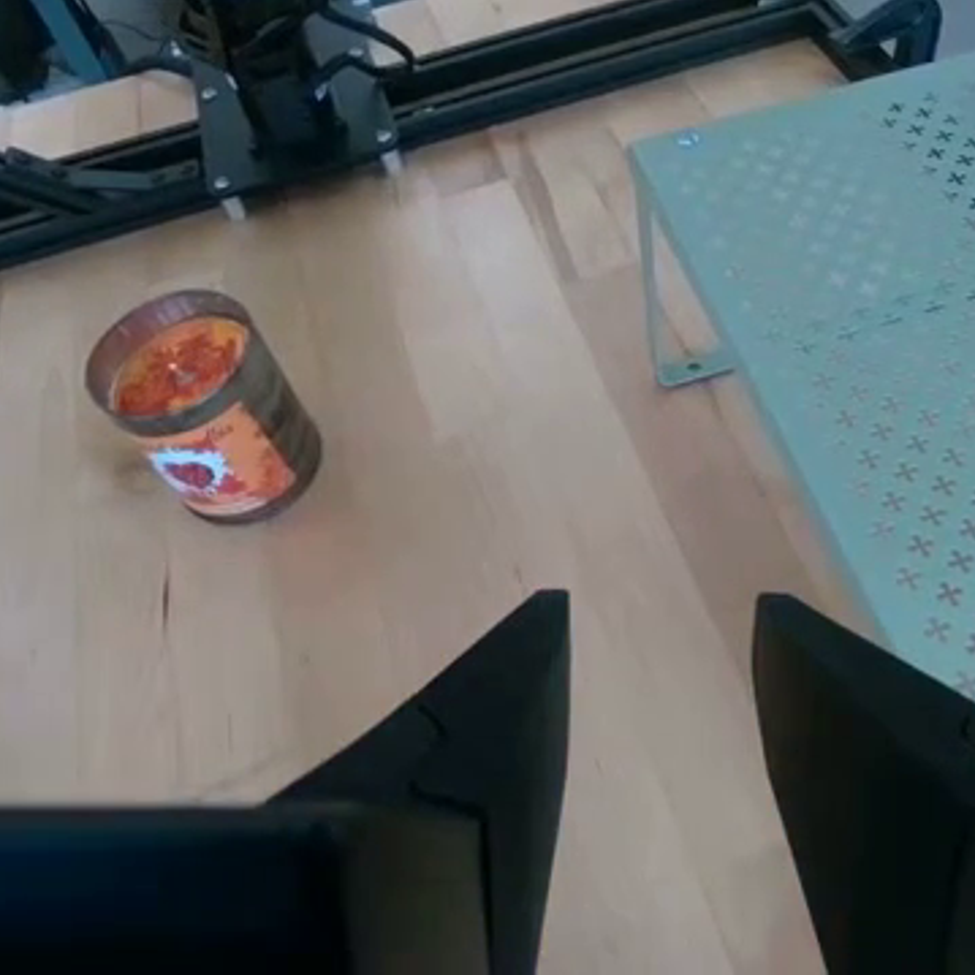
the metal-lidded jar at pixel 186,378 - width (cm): 7.1
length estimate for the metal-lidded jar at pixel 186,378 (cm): 11.3
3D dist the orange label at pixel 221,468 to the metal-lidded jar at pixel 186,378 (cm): 4.4
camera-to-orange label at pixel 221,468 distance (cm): 40.3
